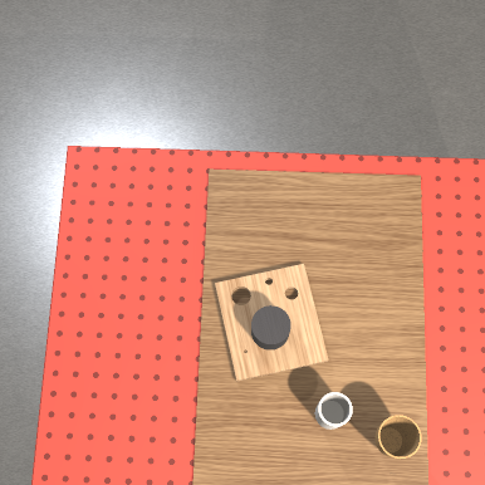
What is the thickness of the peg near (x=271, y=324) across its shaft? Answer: About 2 inches.
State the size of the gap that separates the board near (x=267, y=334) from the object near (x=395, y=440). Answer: About 4 inches.
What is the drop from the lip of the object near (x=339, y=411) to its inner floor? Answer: About 2 inches.
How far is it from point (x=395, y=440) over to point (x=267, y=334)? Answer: About 7 inches.
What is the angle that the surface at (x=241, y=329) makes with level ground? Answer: About 0°.
